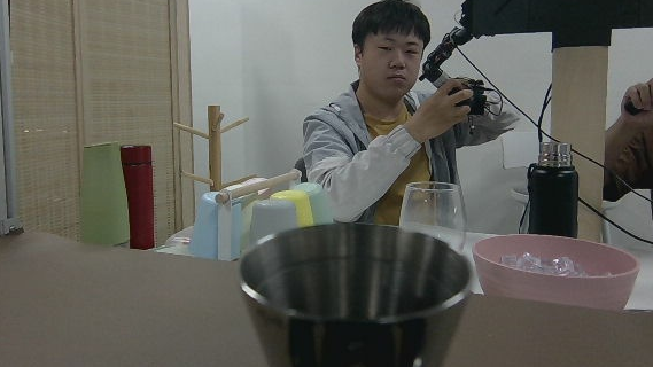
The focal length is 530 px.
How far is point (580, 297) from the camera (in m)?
0.602
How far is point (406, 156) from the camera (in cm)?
116.5
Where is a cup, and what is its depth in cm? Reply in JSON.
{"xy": [346, 334], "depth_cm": 19.3}
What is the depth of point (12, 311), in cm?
49.0
